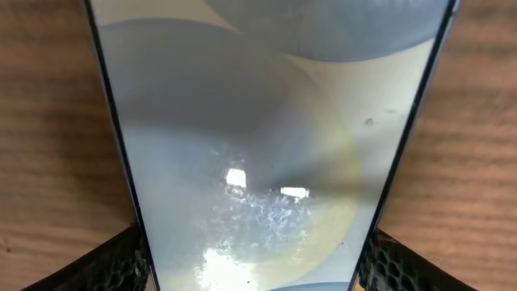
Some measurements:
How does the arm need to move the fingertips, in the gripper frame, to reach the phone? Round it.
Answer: Approximately 0 inches to the right, 2 inches up and 0 inches back.
